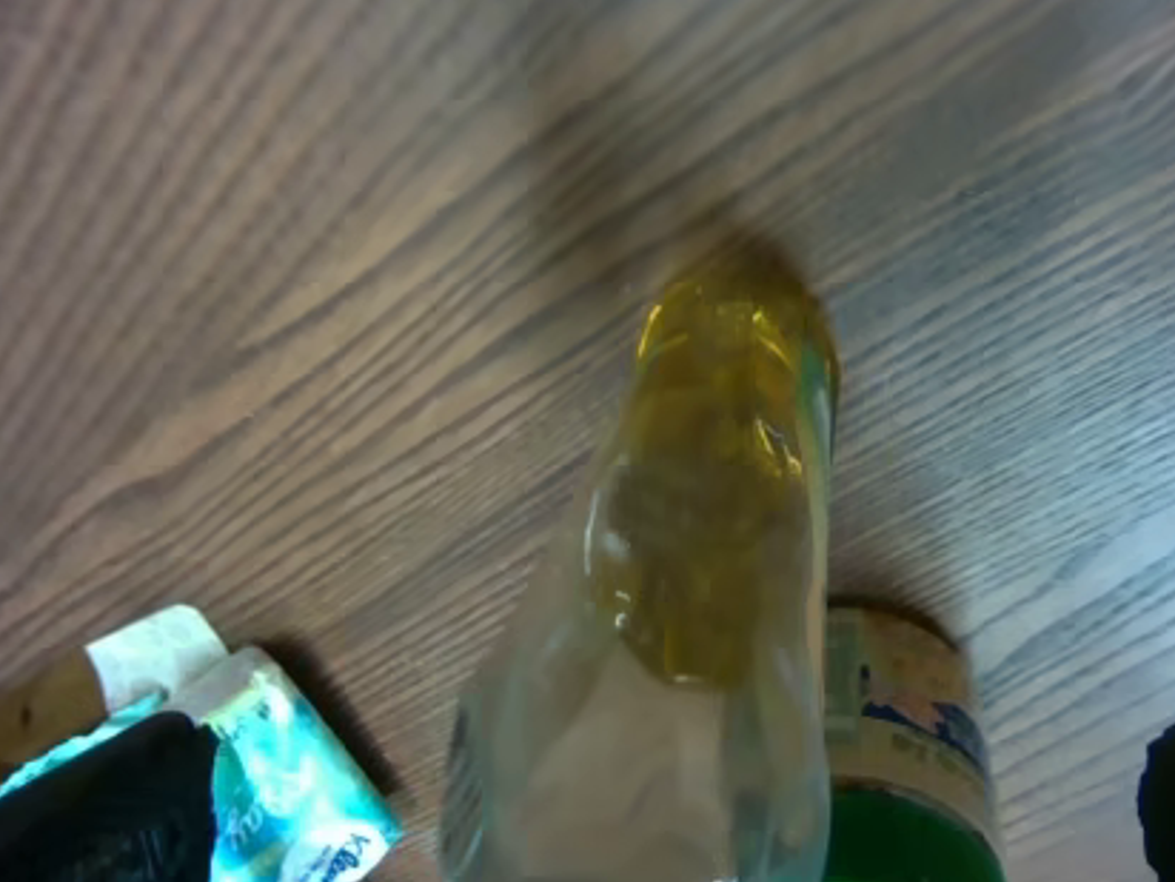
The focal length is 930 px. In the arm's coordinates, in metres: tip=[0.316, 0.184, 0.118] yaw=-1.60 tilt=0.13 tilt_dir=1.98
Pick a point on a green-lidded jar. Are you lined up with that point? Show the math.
Green-lidded jar: pixel (919, 792)
Going straight down, the gripper lands at: (699, 766)
Gap right in the picture: about 0.035 m
Gap up in the picture: about -0.072 m
Picture right, in the arm's axes = (cos(yaw), sin(yaw)) = (cos(-1.60), sin(-1.60)) = (-0.029, -1.000)
Picture up, in the arm's axes = (-sin(yaw), cos(yaw)) = (1.000, -0.029)
Move = gap right * picture right + gap up * picture up = 0.035 * (-0.029, -1.000) + (-0.072) * (1.000, -0.029) = (-0.073, -0.033) m
Target = tip + move = (0.316, 0.184) + (-0.073, -0.033) = (0.243, 0.151) m
Length of the move = sqrt((-0.073)^2 + (-0.033)^2) = 0.080 m
Lined up (within 0.02 m)? 0.080 >= 0.02, so no
